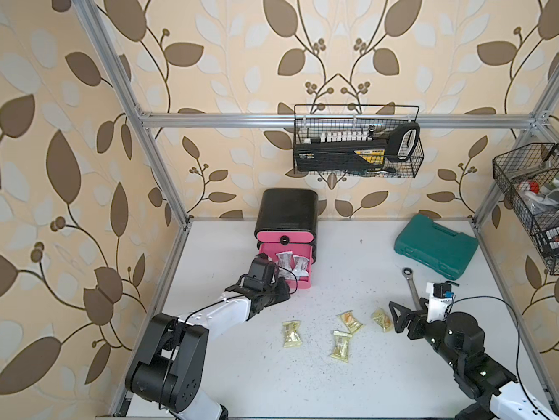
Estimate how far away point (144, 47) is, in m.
0.806
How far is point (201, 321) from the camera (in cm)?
51.8
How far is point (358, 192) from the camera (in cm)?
116.2
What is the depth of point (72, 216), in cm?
70.8
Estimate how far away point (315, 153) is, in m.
0.850
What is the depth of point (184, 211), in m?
1.235
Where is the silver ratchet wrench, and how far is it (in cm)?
(407, 272), 106.6 cm
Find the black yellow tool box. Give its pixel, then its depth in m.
(355, 155), 0.842 m
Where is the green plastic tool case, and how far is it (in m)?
(448, 251), 1.092 m
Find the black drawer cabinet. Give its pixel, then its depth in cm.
(291, 215), 101.3 cm
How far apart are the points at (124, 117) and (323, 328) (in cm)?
85.7
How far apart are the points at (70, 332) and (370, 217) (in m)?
1.013
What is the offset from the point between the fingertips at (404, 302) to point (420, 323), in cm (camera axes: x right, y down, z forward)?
0.6, 3.2, -10.3
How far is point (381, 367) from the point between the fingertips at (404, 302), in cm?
20.6
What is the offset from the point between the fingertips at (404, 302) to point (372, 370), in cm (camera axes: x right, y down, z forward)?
-7.4, 19.8, 5.4
